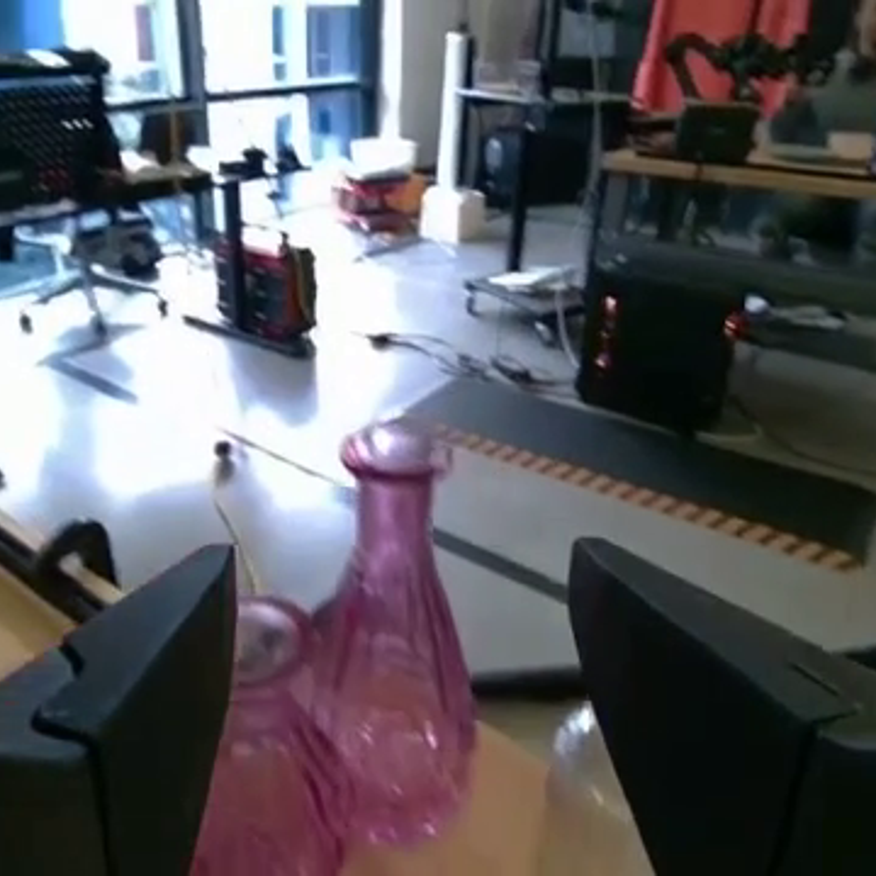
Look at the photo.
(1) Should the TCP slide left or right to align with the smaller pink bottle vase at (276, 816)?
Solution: left
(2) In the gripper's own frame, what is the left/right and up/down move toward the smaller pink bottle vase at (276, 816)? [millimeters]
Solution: left by 27 and down by 122
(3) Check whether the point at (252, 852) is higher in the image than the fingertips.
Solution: no
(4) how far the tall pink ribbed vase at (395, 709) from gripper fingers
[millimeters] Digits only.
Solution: 170
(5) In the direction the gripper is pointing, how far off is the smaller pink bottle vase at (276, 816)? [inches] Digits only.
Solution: 2.9
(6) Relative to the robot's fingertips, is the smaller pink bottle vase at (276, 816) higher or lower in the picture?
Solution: lower
